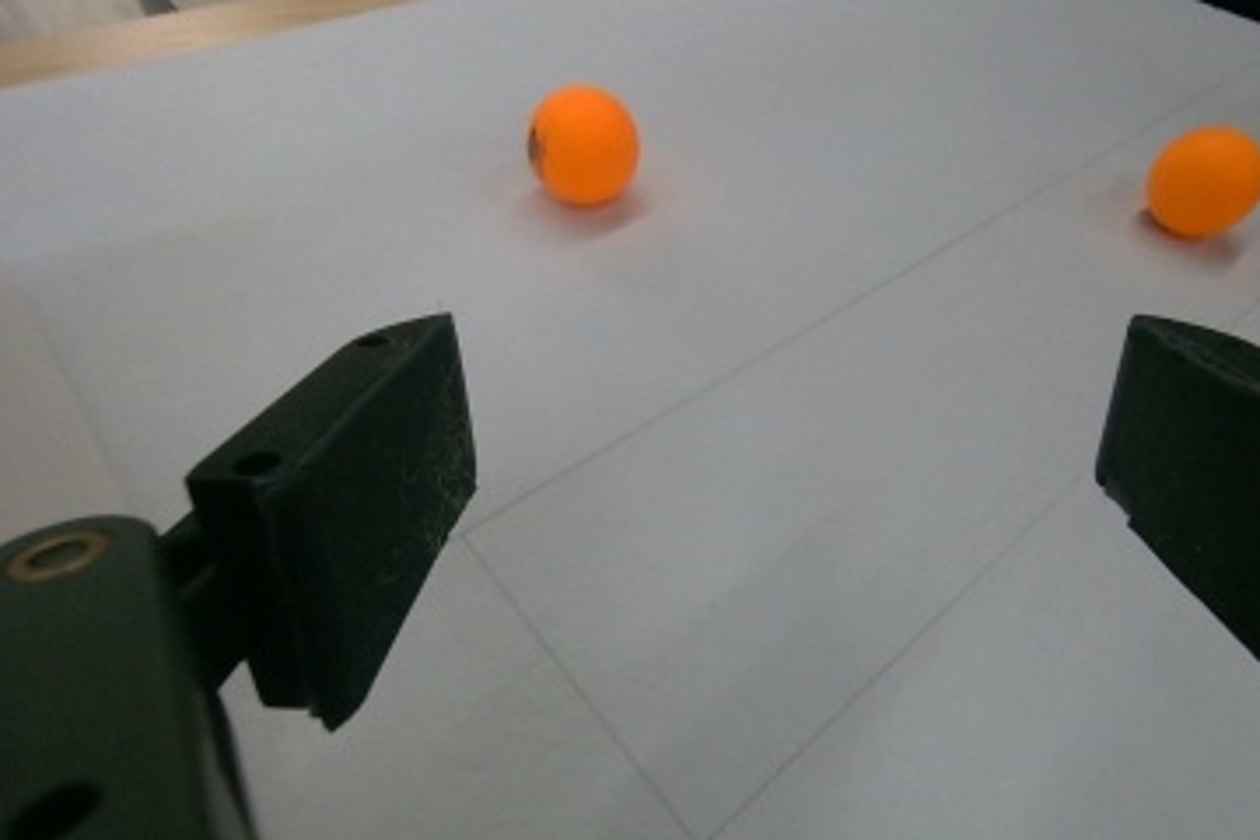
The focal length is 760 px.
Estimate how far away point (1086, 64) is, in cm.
40.9
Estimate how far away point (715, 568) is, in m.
0.187
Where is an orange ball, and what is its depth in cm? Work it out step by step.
Position in the image: (1209, 173)
Edges: (1170, 145), (1244, 219)
Size in the image = √((1244 − 1170)² + (219 − 145)²) = 105 px
True size ≈ 3.9 cm
Distance from the camera = focal length × true size ÷ size in the image = 760 × 3.9 ÷ 105 = 28.2 cm
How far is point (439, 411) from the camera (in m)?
0.089
